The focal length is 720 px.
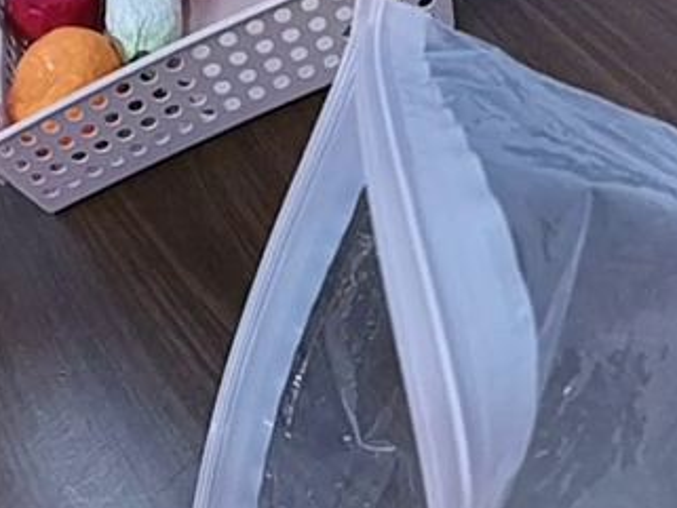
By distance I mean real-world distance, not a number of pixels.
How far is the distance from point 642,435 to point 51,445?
0.291 m

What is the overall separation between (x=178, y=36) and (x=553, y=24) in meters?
0.229

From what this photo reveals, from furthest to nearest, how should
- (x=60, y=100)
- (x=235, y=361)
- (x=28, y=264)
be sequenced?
(x=28, y=264) → (x=60, y=100) → (x=235, y=361)

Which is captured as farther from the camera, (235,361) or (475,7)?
(475,7)

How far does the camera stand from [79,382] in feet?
1.189

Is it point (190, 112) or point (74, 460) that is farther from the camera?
point (190, 112)

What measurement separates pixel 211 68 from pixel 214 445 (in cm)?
18.8

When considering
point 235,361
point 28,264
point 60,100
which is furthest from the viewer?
point 28,264

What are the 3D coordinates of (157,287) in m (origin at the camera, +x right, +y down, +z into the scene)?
(-0.097, 0.018, 0.376)

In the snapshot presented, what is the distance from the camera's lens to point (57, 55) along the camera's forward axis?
393mm

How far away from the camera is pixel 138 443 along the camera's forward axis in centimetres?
34.0

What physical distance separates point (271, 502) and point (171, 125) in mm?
206

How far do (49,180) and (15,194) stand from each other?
65mm

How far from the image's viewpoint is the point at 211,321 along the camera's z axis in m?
0.359

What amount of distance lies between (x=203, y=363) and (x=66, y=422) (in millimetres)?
85

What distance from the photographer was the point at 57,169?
1.257 feet

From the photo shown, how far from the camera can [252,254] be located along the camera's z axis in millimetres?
370

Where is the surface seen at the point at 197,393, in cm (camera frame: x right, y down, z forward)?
(-7.0, 6.8, 34.3)

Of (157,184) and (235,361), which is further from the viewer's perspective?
(157,184)

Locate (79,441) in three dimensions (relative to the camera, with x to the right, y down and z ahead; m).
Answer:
(-0.136, 0.096, 0.348)

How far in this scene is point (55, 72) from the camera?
0.388m

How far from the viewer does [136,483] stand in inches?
13.01

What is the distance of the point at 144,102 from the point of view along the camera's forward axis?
0.362 meters
